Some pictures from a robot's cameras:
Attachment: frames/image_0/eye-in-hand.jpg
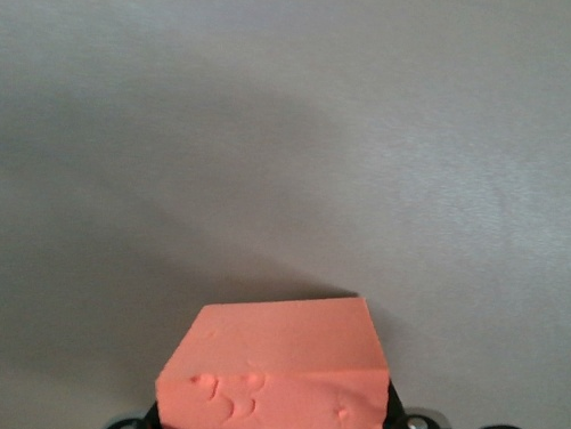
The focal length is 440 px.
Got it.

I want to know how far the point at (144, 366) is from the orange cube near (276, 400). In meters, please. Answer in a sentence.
It's about 0.087 m.
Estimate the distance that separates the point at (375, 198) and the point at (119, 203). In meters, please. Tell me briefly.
Looks like 0.098 m.
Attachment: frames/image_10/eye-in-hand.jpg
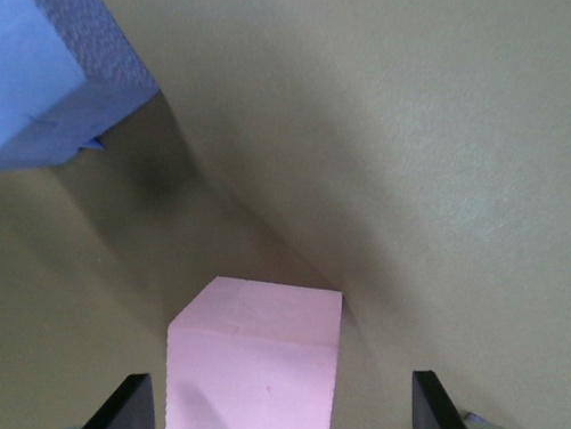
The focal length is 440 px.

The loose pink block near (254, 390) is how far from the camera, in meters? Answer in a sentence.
That's 0.157 m.
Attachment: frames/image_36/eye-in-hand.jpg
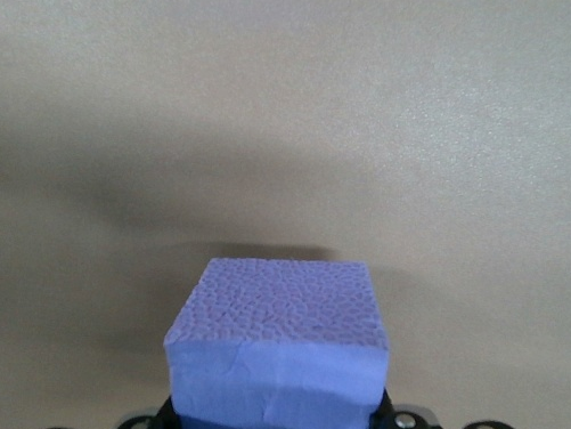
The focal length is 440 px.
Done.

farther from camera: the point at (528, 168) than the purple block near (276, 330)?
yes
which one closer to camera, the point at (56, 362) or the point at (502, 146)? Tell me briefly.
Should be the point at (502, 146).
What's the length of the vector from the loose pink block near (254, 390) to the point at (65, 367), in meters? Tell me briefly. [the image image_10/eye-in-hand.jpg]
About 0.135 m, straight-line.
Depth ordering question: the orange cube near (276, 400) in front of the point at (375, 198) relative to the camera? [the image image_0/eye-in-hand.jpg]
yes
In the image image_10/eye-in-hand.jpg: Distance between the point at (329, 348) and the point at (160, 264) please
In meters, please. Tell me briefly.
Somewhere around 0.104 m.
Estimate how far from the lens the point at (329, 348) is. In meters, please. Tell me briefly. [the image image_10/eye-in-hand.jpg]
About 0.154 m.
